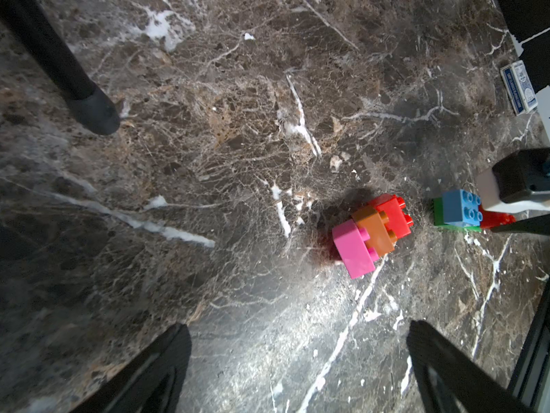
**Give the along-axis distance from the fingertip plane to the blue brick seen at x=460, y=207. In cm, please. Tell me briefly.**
Around 14.5 cm to go.

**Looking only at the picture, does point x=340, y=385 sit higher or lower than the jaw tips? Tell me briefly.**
Point x=340, y=385 is lower in the picture.

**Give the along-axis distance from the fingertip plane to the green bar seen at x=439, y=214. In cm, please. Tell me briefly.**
Around 16.3 cm to go.

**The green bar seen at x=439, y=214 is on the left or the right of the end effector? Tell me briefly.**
I'd say right.

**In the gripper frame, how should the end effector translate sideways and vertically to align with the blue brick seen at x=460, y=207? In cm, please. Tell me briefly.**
You'd move 16.8 cm right and 2.4 cm down.

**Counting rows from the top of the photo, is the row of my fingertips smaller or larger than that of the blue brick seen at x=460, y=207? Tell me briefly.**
The row number is larger for the fingertips.

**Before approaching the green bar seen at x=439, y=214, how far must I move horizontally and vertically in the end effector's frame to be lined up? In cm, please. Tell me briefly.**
Shift 16.2 cm right and 4.2 cm down.

